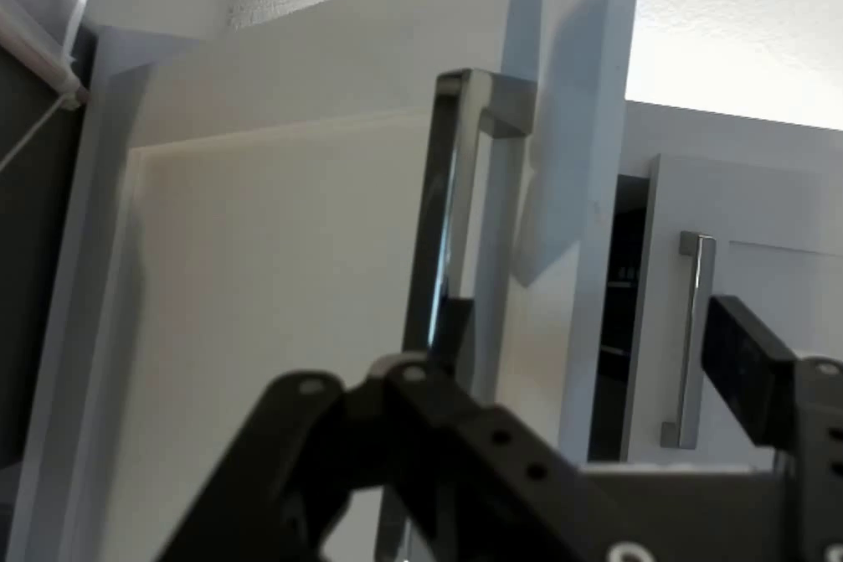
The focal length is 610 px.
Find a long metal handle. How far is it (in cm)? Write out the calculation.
Location: (696, 242)
Edge pixels: (678, 447), (699, 233)
Span in pixels = √((699 − 678)² + (447 − 233)²) = 215 px
Actual span ≈ 14.9 cm
Depth = focal length × actual span / span in pixels = 610 × 14.9 / 215 = 42.3 cm
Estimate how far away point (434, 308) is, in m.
0.159
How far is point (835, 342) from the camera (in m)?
0.447
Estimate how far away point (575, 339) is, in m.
0.161
